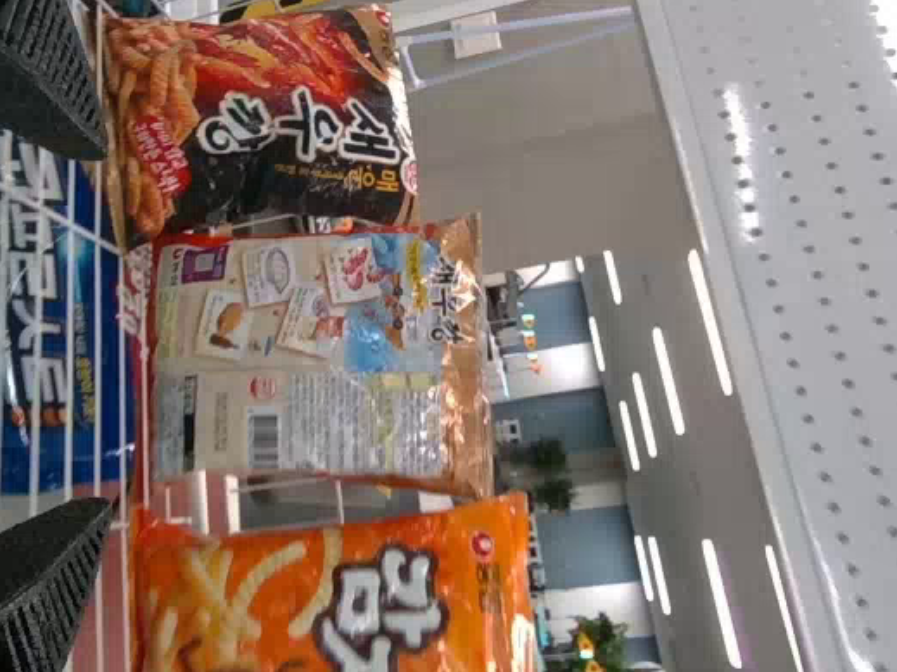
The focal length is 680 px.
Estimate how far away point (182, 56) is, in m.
0.41
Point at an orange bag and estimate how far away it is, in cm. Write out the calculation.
Location: (368, 633)
Endpoints: (139, 619), (531, 619)
Size in the image = 531 - 139 = 392 px
Actual size ~ 21.1 cm
Depth = focal length * actual size / size in the image = 680 * 21.1 / 392 = 36.6 cm
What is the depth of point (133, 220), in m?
0.41
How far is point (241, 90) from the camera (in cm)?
41.5
